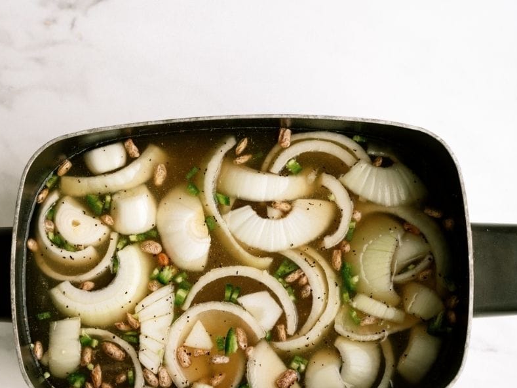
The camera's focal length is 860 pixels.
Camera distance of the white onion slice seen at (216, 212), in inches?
~24.3 in

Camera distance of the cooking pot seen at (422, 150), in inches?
~24.2 in

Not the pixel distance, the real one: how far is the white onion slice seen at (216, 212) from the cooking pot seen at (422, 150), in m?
~0.154 m

